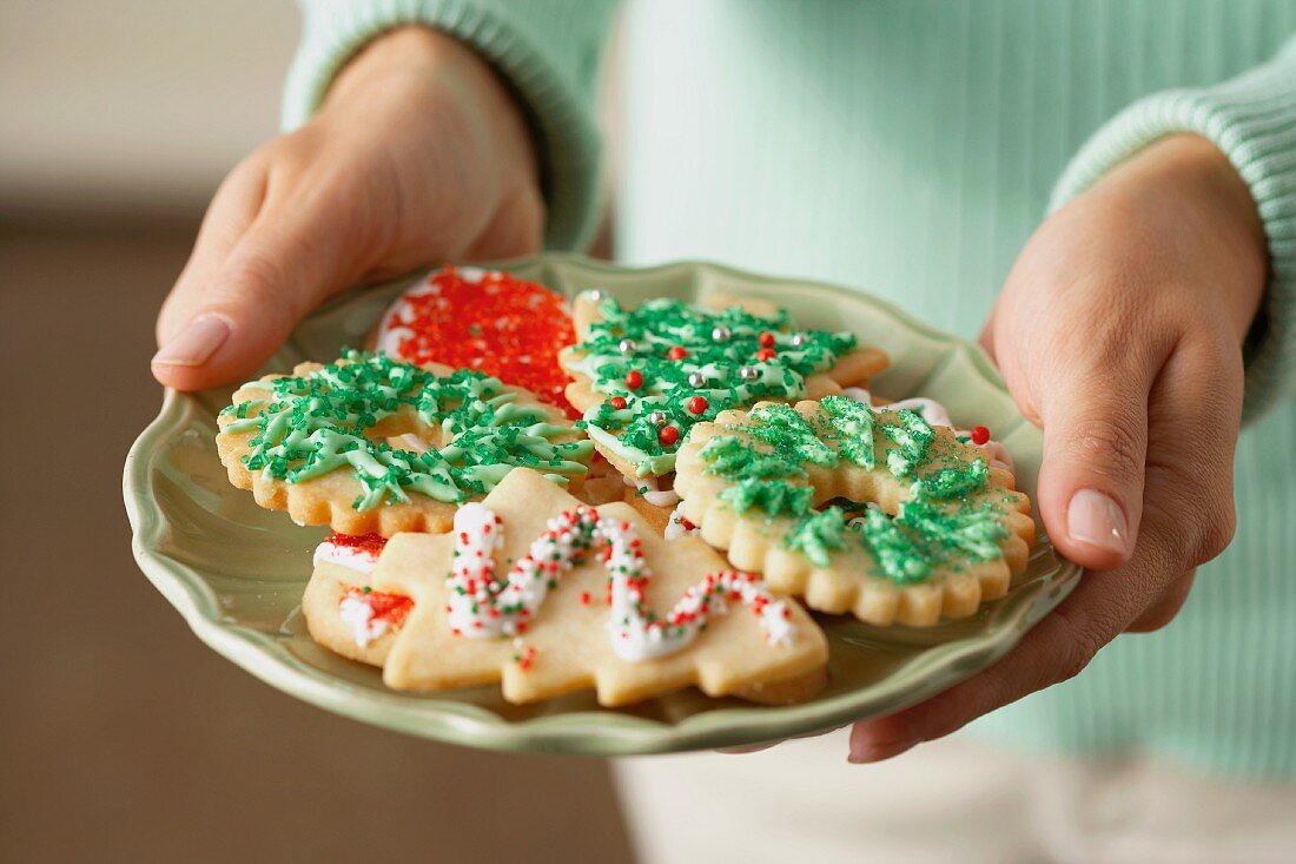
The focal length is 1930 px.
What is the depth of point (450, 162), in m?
0.57
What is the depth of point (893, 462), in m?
0.42
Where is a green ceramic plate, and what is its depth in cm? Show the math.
Location: (272, 554)
Endpoints: (137, 554), (1076, 567)
Size in pixels = √((1076 - 137)² + (567 - 554)²) = 939 px
Actual size ≈ 19.7 cm
Depth = focal length · actual size / size in pixels = 1930 · 19.7 / 939 = 40.5 cm
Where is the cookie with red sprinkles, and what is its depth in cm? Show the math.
Location: (483, 329)
Endpoints: (390, 308), (569, 344)
Size in pixels = √((569 - 390)² + (344 - 308)²) = 183 px
Actual size ≈ 4.8 cm
Depth = focal length · actual size / size in pixels = 1930 · 4.8 / 183 = 50.6 cm
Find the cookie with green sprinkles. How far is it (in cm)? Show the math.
Location: (388, 441)
Endpoints: (217, 443), (587, 441)
Size in pixels = √((587 - 217)² + (443 - 441)²) = 370 px
Actual size ≈ 8.4 cm
Depth = focal length · actual size / size in pixels = 1930 · 8.4 / 370 = 43.8 cm
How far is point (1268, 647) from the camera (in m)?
0.60
